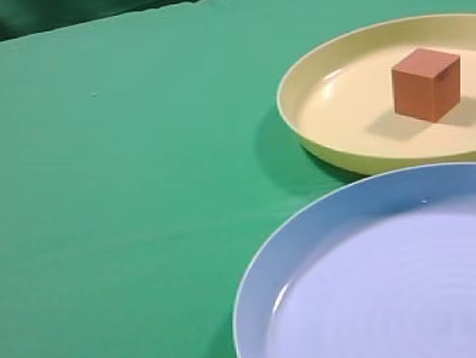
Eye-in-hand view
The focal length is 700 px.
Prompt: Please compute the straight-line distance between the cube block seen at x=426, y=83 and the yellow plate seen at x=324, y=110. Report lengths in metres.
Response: 0.078 metres

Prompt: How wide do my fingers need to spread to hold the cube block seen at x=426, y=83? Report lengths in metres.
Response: 0.043 metres

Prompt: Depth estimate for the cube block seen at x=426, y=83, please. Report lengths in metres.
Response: 0.443 metres

